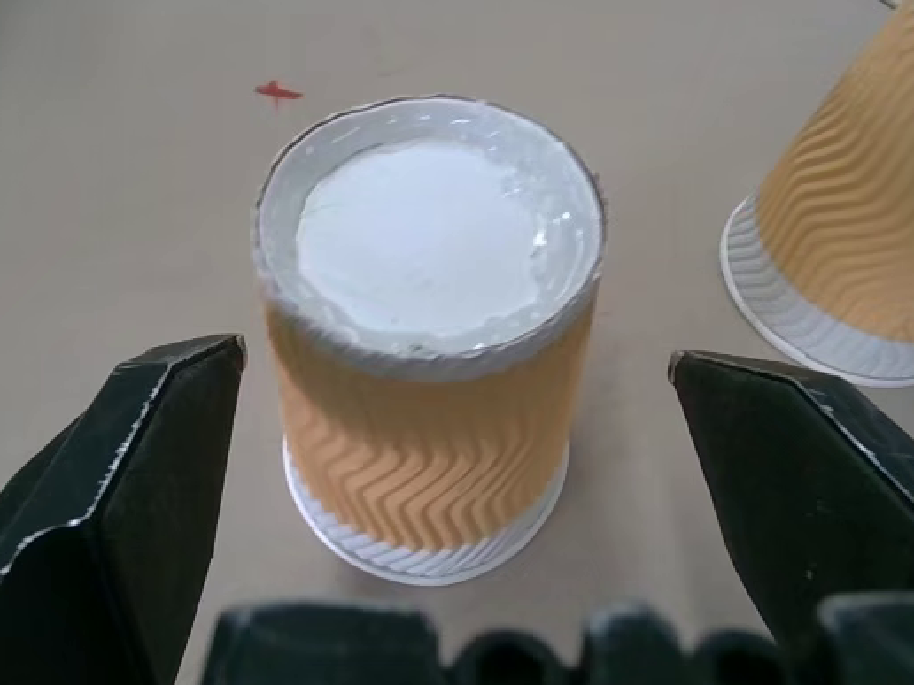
**Please work out how wide the cup is. Give it in inches.**
2.2 in

**What's the distance to the cup from the camera position? Give it in inches.**
4.0 in

